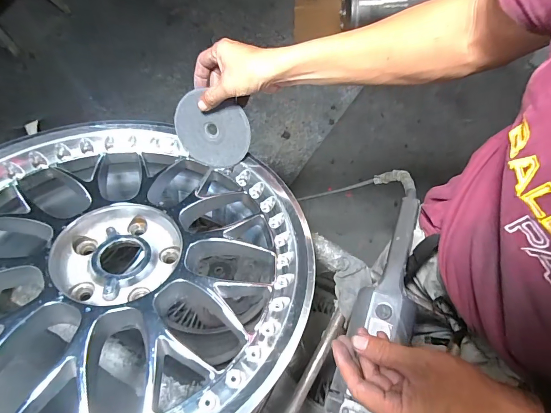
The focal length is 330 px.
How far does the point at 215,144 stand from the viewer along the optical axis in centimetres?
52.1

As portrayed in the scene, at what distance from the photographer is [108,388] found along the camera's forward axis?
484 mm

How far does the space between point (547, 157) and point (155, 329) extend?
0.371 metres

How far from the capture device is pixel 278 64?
413 mm

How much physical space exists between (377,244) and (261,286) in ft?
2.958

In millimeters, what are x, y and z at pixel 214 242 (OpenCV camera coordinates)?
(-79, 47, 438)

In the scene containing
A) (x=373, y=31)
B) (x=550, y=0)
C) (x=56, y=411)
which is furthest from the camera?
(x=373, y=31)

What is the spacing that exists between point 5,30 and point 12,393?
1.705 m

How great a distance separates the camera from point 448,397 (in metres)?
0.266

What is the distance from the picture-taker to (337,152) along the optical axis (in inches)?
53.30

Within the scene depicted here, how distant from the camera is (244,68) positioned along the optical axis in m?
0.426

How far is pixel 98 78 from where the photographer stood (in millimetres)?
1541

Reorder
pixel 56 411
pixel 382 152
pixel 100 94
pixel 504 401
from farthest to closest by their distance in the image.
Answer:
pixel 100 94 > pixel 382 152 > pixel 56 411 > pixel 504 401

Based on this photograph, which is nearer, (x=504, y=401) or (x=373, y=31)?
(x=504, y=401)

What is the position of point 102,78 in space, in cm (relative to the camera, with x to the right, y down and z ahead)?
(-77.7, -57.9, 154.2)

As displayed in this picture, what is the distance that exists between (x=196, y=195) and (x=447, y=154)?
1.135 m

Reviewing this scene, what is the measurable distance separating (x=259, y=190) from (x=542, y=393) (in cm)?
39.4

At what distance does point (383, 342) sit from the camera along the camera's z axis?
30.9 cm

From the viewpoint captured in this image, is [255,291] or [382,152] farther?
[382,152]

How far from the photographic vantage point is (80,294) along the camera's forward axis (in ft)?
1.340

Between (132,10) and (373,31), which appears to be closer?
(373,31)

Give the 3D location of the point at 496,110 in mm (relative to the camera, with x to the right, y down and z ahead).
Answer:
(894, -389, 1292)

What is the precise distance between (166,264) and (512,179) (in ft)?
1.278
